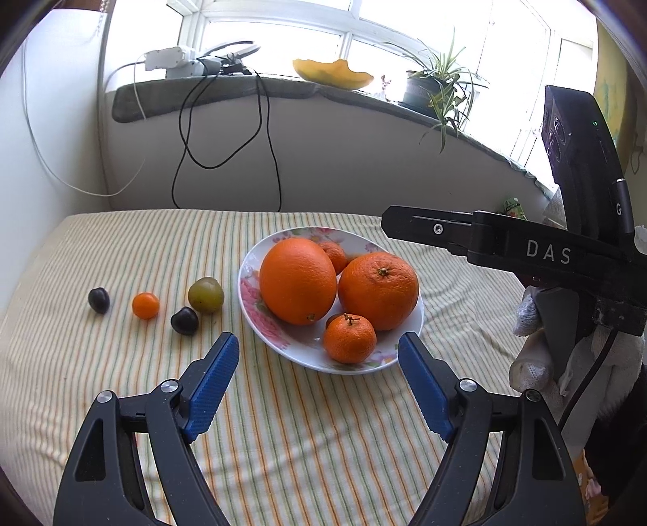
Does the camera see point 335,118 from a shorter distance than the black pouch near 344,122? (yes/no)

I can't find the black pouch in this picture.

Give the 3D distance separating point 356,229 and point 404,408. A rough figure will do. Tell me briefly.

Best guess: 259mm.

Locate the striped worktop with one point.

303,445

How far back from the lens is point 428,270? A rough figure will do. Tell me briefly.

About 328mm.

